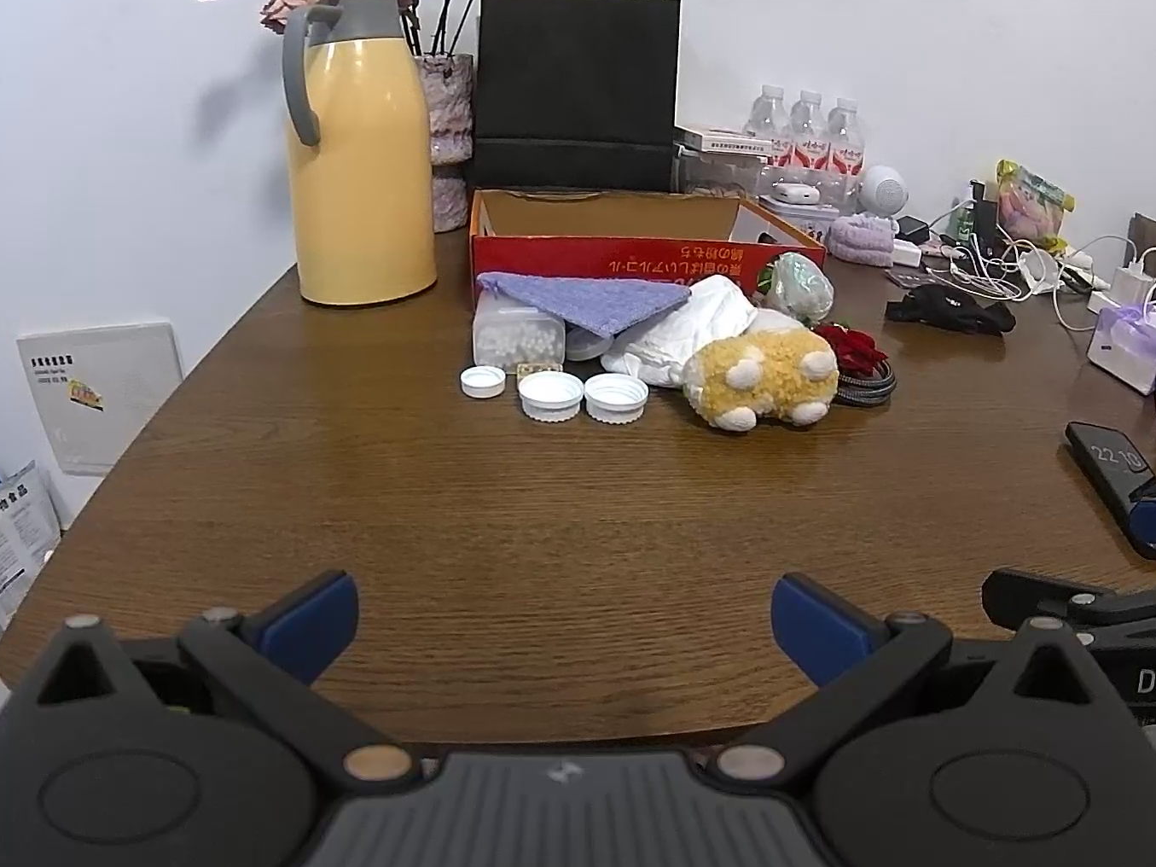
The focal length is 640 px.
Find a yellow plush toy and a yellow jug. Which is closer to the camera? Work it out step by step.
Yellow plush toy: at (752, 375), depth ≈ 36.7 cm
Yellow jug: at (350, 78), depth ≈ 46.2 cm
Compare the depths: 36.7 < 46.2
Closer to the camera: yellow plush toy
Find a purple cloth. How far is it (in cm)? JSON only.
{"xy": [862, 236], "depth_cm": 75.6}
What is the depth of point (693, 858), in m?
0.046
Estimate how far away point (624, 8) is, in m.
0.656
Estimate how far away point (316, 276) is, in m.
0.550
